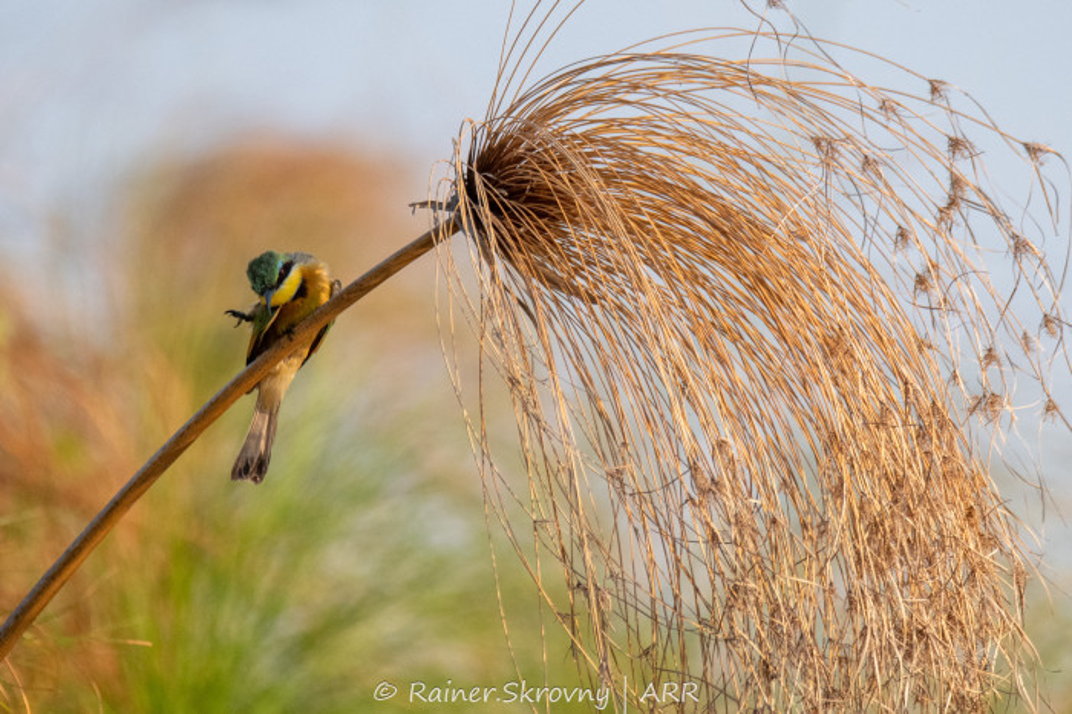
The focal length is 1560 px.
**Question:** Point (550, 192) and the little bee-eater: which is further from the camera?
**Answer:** The little bee-eater.

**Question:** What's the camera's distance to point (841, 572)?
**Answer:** 71.1 cm.

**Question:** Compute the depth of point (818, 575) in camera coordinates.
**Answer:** 71.0 cm.

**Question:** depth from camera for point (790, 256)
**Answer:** 73.5 cm.

